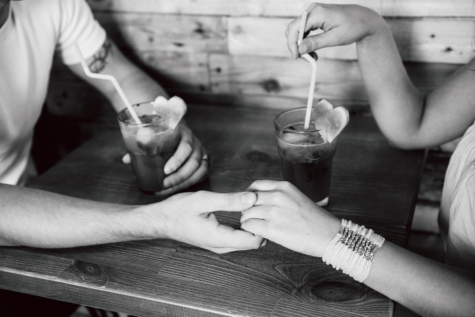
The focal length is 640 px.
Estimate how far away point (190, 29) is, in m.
1.235
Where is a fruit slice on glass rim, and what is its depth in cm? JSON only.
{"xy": [329, 119], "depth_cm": 82.5}
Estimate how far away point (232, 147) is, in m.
1.079
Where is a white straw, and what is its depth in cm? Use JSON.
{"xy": [313, 72], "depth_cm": 81.7}
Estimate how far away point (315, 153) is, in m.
0.834
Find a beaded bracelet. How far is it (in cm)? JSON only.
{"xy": [353, 250], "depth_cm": 75.9}
